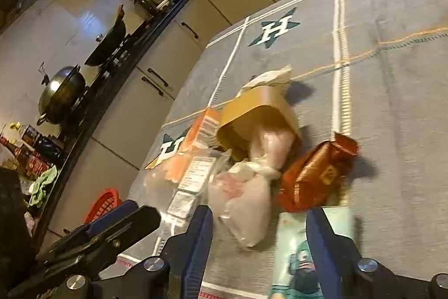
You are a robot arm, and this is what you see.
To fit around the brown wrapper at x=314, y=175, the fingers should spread 3.4cm.
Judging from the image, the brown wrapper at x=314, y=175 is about 6.9cm long.
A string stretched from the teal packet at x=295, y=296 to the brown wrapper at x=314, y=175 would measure 8.2cm.
